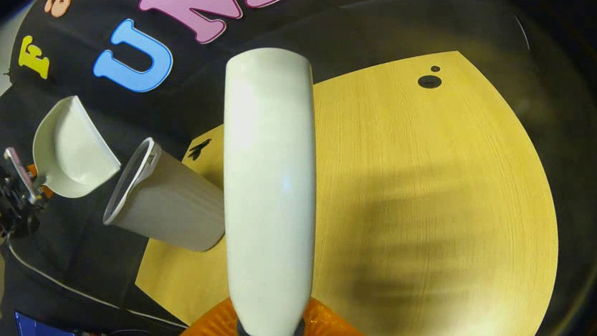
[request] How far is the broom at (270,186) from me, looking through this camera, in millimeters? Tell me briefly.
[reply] The broom at (270,186) sits 79 millimeters from the camera.
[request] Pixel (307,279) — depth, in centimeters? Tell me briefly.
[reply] The z-distance from the camera to pixel (307,279) is 8.3 centimeters.
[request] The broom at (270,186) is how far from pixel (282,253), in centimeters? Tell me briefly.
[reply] The broom at (270,186) lies at a distance from pixel (282,253) of about 2.8 centimeters.
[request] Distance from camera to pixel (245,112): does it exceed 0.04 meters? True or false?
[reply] true
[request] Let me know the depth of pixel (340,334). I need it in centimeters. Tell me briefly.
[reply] The estimated depth of pixel (340,334) from the camera is 7.3 centimeters.
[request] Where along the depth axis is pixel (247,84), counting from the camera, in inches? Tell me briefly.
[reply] Pixel (247,84) appears at a camera distance of 3.3 inches.
